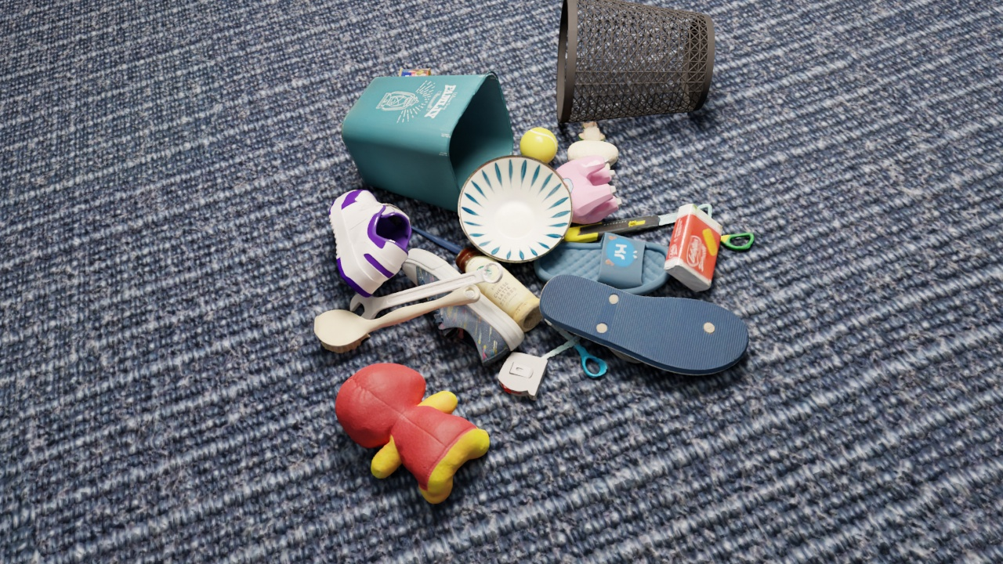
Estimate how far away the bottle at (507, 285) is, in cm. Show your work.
Edges: (461, 250), (539, 322)
Actual span parallel to the image plane ≈ 16.1 cm
Apparent span = √((539 − 461)² + (322 − 250)²) = 106 px
Focal length ≈ 720 px
Depth = focal length × actual span ÷ apparent span = 720 × 16.1 ÷ 106 = 109.4 cm
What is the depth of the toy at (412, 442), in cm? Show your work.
Edges: (340, 387), (452, 485)
Actual span parallel to the image plane ≈ 19.9 cm
Apparent span = √((452 − 340)² + (485 − 387)²) = 149 px
Depth = focal length × actual span ÷ apparent span = 720 × 19.9 ÷ 149 = 96.2 cm
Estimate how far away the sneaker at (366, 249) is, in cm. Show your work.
Edges: (366, 190), (366, 296)
Actual span parallel to the image plane ≈ 16.6 cm
Apparent span = 296 − 190 = 106 px
Depth = focal length × actual span ÷ apparent span = 720 × 16.6 ÷ 106 = 112.8 cm
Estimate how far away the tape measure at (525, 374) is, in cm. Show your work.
Edges: (500, 369), (542, 380)
Actual span parallel to the image plane ≈ 6.1 cm
Apparent span = √((542 − 500)² + (380 − 369)²) = 43 px
Depth = focal length × actual span ÷ apparent span = 720 × 6.1 ÷ 43 = 102.1 cm
